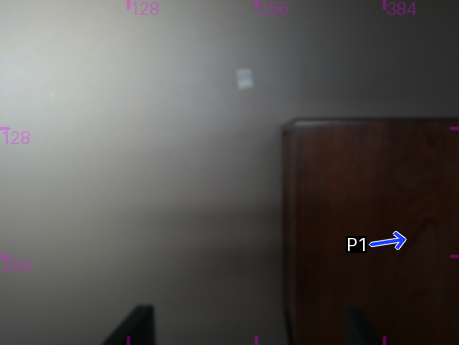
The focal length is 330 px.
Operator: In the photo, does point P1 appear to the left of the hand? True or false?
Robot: false
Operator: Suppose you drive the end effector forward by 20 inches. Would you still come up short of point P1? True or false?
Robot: false
